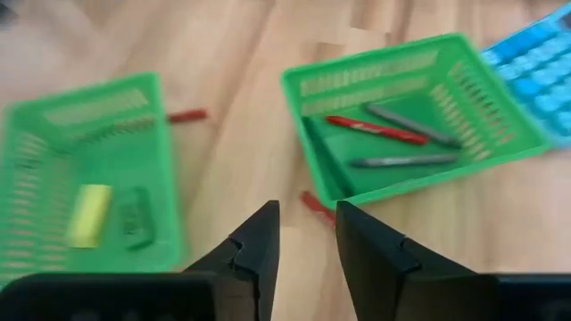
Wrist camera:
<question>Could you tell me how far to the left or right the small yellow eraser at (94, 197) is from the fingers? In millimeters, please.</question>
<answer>Looks like 163 millimeters to the left.</answer>
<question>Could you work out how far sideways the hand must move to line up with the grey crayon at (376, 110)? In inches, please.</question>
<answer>2.9 inches to the right, more or less.</answer>
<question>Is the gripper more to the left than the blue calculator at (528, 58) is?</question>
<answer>yes</answer>
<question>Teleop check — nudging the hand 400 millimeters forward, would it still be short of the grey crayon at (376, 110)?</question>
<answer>no</answer>
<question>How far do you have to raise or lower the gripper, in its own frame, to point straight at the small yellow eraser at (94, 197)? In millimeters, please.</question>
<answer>You'd move 53 millimeters down.</answer>
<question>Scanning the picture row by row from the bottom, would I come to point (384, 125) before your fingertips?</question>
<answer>No.</answer>
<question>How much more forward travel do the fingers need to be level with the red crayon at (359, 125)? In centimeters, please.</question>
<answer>I'd say 15.3 centimeters.</answer>
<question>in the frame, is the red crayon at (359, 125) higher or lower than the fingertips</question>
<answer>The red crayon at (359, 125) is higher in the frame.</answer>
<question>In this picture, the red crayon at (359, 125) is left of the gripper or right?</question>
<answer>The red crayon at (359, 125)? right.</answer>
